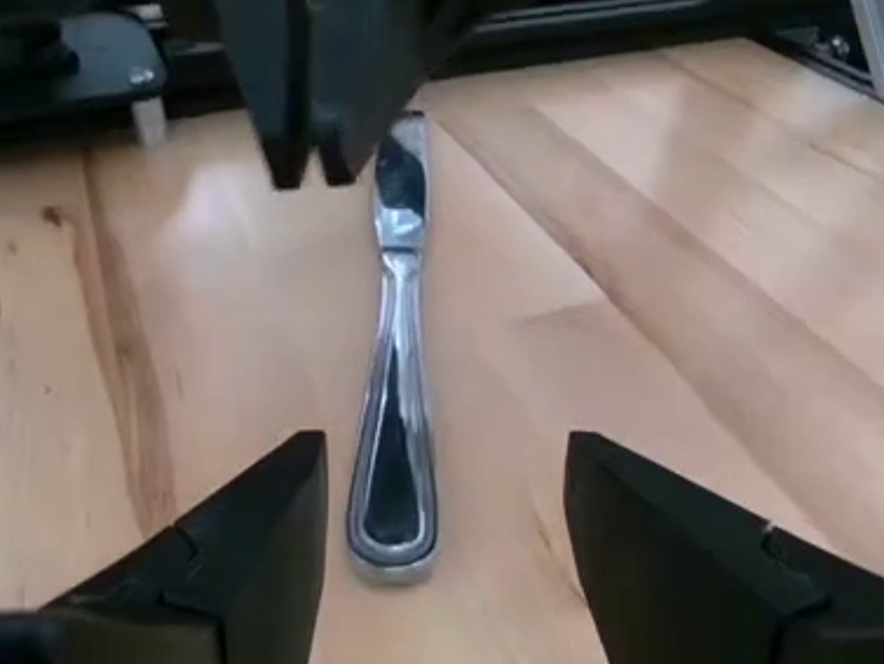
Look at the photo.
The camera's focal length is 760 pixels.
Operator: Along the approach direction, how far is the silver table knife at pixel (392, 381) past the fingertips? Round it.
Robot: Estimated 3 in.
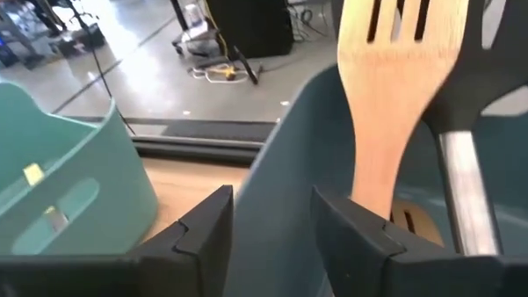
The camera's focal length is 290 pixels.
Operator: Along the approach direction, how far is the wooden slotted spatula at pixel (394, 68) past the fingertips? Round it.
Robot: Estimated 2 in.
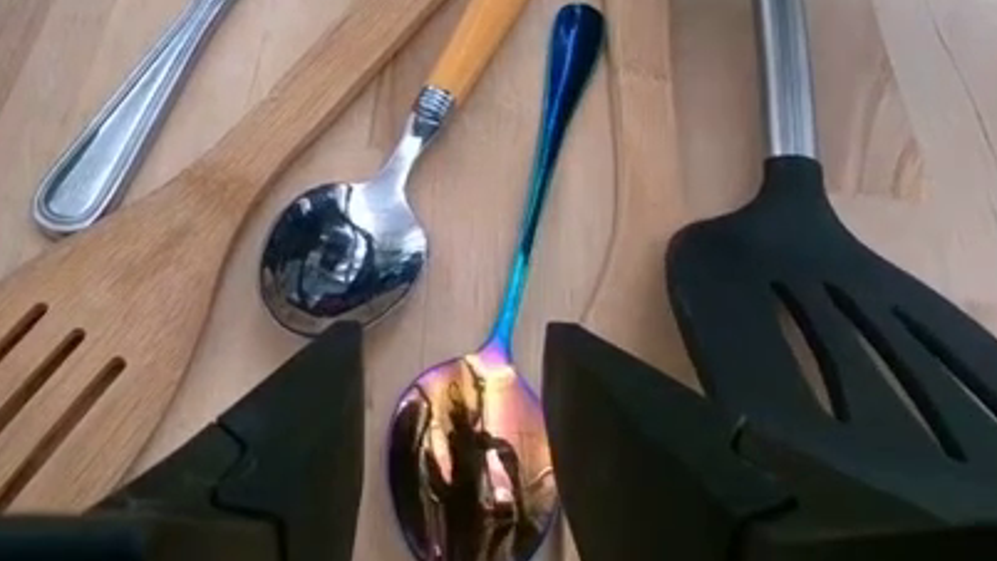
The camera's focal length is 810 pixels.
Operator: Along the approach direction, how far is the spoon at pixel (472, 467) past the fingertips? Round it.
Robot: Estimated 2 in.
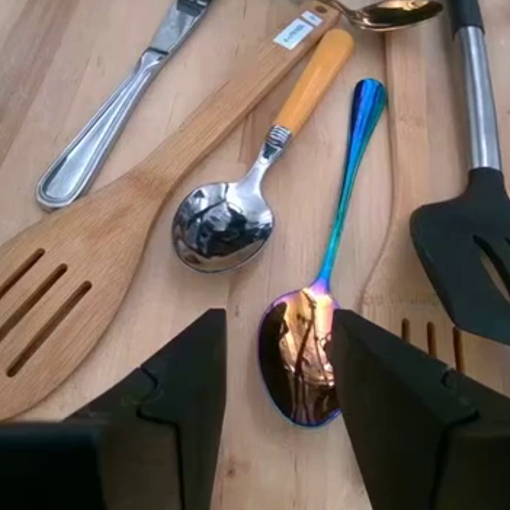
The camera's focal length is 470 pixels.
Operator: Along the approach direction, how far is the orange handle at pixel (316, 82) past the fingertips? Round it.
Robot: Estimated 7 in.
